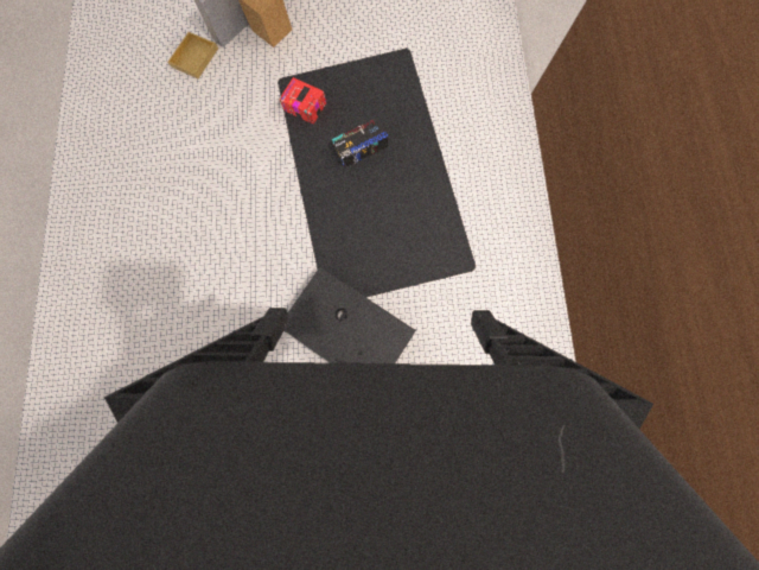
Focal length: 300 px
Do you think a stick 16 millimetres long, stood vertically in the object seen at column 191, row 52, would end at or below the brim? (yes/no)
no
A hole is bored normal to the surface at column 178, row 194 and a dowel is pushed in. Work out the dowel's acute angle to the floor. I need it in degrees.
90
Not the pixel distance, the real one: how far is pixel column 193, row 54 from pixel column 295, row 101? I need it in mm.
233
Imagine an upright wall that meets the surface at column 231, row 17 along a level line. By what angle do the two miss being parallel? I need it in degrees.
15
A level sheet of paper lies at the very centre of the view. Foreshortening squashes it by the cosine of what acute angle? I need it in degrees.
9
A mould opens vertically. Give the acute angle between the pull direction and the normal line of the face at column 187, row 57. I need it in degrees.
0
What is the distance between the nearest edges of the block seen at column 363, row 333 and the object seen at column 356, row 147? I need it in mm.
175
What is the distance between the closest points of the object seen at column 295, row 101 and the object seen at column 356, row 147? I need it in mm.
62
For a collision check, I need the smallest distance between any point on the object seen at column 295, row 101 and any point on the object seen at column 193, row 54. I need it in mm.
171
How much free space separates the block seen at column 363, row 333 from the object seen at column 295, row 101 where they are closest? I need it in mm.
255
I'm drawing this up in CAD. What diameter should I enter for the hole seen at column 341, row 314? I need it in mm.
19
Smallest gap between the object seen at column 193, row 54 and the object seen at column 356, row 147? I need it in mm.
286
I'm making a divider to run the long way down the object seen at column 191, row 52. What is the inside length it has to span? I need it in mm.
65
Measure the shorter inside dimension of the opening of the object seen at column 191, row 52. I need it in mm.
53
